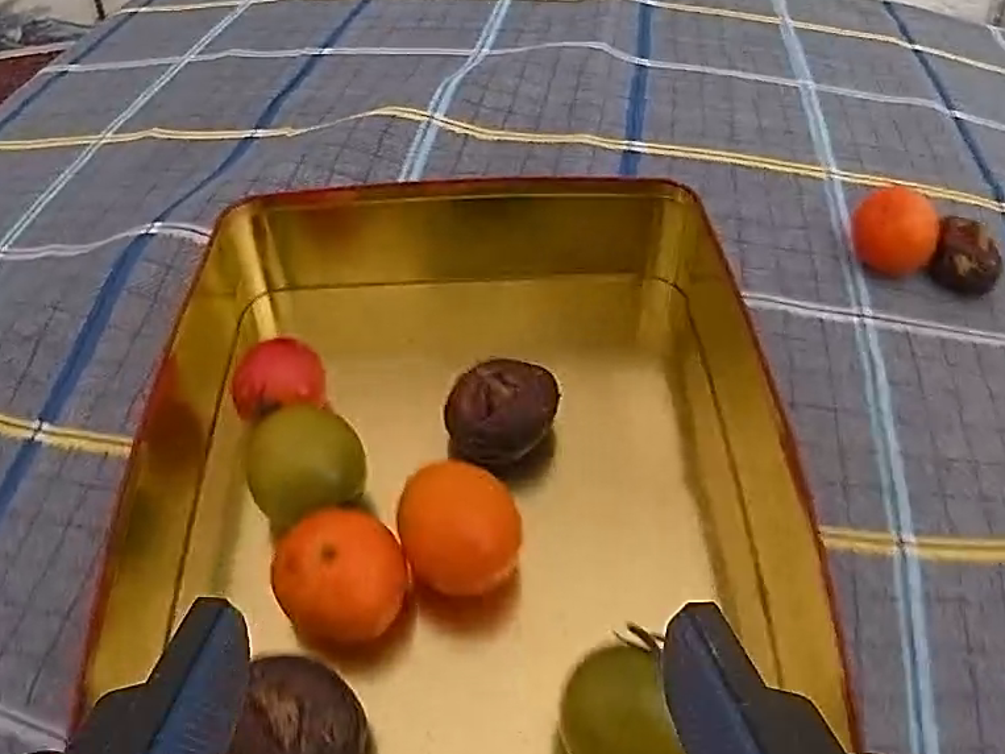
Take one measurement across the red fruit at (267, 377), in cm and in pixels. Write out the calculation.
Real size: about 3.0 cm
Opposite edges: (231, 385), (323, 365)
Apparent size = sqrt((323 - 231)^2 + (385 - 365)^2) = 94 px
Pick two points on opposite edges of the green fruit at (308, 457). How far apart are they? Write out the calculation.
Real size: about 3.5 cm
Opposite edges: (247, 483), (358, 437)
Apparent size = sqrt((358 - 247)^2 + (483 - 437)^2) = 120 px
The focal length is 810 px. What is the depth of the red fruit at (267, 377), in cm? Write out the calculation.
Distance from the camera = focal length * real size / apparent size = 810 * 3.0 / 94 = 25.9 cm
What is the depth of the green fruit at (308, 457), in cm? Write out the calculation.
Distance from the camera = focal length * real size / apparent size = 810 * 3.5 / 120 = 23.6 cm
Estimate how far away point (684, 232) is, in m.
0.281
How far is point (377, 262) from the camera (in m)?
0.308
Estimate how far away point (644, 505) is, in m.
0.246
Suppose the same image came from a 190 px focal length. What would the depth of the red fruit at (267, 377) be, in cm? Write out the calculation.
Distance from the camera = focal length * real size / apparent size = 190 * 3.0 / 94 = 6.1 cm
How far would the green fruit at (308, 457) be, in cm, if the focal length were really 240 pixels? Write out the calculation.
Distance from the camera = focal length * real size / apparent size = 240 * 3.5 / 120 = 7.0 cm
